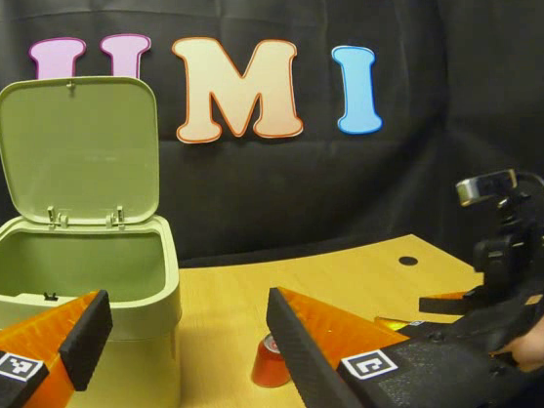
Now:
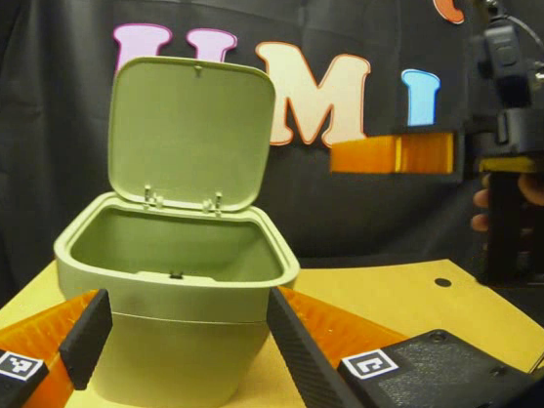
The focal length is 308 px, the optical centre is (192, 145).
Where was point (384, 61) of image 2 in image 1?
[311, 41]
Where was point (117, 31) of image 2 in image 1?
[33, 49]
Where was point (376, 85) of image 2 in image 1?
[305, 67]
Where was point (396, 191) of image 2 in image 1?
[343, 173]
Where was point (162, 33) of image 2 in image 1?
[76, 45]
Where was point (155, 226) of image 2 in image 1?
[66, 245]
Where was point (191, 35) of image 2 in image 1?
[105, 43]
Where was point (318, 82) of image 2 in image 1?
[242, 72]
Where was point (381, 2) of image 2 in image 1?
out of view
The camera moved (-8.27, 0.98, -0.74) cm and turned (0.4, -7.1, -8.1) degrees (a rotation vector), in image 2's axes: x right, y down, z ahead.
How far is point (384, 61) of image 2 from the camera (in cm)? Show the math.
Match in image 1: (311, 41)
Lens distortion: too large to triangulate
Depth ~ 70.8 cm
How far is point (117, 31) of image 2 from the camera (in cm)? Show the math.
Match in image 1: (33, 49)
Lens distortion: too large to triangulate
Depth ~ 71.6 cm
